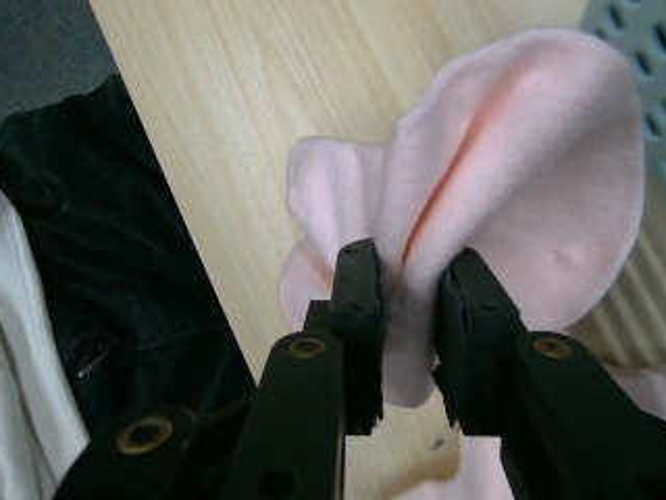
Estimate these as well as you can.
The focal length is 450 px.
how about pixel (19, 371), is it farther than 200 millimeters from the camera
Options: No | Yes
Yes
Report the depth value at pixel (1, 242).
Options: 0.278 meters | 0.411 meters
0.278 meters
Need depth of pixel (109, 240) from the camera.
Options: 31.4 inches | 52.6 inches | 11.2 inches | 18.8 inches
11.2 inches
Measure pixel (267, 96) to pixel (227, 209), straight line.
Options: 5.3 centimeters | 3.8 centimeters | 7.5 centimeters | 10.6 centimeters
5.3 centimeters
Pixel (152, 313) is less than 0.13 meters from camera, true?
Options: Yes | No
No
